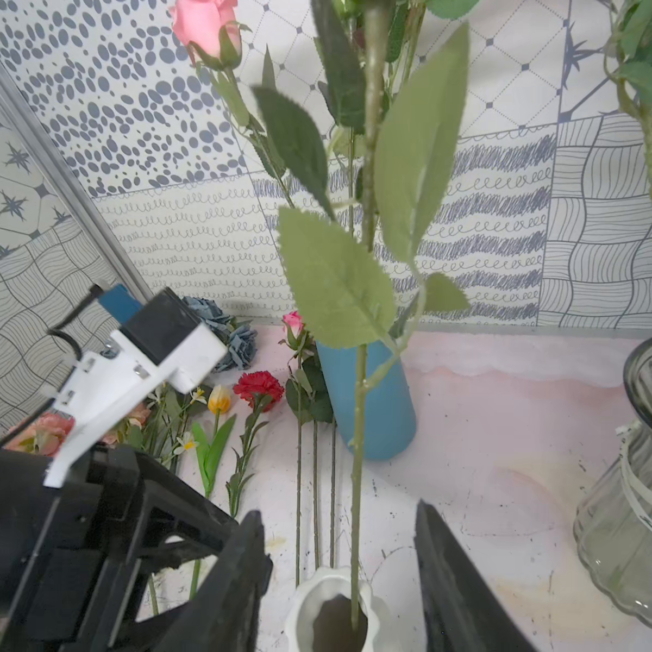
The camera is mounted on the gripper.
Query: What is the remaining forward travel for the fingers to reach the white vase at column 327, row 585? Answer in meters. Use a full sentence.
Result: Counting only the direction the gripper points, the white vase at column 327, row 585 is ahead of the jaw tips by 0.061 m.
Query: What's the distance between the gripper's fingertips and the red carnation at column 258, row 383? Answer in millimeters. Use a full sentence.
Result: Measured at the fingertips, my distance to the red carnation at column 258, row 383 is 442 mm.
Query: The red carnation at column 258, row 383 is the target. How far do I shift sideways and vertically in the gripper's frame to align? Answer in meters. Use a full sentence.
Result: The alignment correction needed for the red carnation at column 258, row 383 in the tool frame is 0.113 m left and 0.223 m down.
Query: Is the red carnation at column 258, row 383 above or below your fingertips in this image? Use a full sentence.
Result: In the image, the red carnation at column 258, row 383 is above the fingertips.
